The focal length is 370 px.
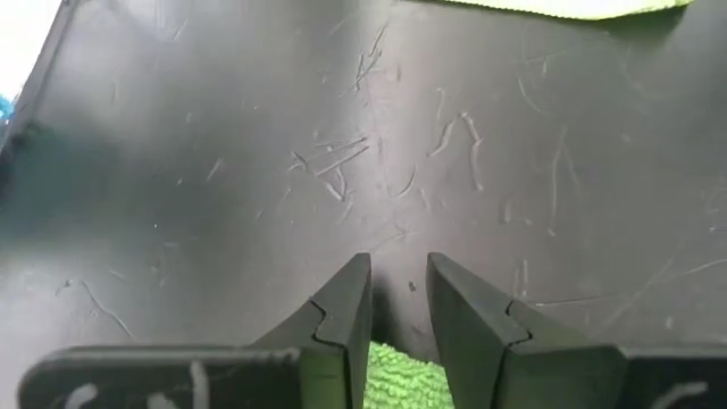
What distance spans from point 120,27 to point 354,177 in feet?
0.567

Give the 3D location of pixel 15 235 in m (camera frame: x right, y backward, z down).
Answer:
(-0.152, -0.158, 0.012)

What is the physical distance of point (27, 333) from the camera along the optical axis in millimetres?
137

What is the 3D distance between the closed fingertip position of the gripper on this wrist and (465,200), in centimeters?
3.3

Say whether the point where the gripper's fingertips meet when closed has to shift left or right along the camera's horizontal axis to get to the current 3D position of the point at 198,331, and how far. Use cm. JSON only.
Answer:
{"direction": "left", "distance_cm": 6.7}

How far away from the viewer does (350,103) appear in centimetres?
14.7

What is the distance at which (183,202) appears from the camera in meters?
0.146

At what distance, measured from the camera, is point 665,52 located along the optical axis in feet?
0.417

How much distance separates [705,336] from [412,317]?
0.248 feet

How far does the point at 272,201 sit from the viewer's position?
0.137 meters

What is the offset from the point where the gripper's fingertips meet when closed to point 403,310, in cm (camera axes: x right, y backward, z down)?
(0.1, -0.3, 1.2)

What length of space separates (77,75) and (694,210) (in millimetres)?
273

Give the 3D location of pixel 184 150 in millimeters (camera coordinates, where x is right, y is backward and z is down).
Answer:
(-78, -156, -24)

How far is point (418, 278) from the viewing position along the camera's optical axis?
11.5cm

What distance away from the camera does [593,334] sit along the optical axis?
0.099 m

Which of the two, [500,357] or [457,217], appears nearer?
[500,357]

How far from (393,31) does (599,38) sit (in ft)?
0.259

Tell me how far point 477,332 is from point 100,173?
17.2cm

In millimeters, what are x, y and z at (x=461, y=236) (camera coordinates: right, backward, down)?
(30, -117, 9)

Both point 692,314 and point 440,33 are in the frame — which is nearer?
point 692,314

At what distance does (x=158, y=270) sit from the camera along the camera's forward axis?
136 millimetres

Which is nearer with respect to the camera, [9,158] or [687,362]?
[687,362]

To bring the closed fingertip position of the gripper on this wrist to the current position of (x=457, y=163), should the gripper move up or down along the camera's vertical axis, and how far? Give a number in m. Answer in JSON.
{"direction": "up", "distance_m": 0.034}

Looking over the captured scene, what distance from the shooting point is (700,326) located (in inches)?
3.75

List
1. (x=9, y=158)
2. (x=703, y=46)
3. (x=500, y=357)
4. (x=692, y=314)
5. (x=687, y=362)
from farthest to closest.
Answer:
(x=9, y=158) > (x=703, y=46) > (x=692, y=314) > (x=500, y=357) > (x=687, y=362)

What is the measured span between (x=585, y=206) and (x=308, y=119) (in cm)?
10.4

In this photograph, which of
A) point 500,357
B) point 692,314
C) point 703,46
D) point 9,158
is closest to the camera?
point 500,357
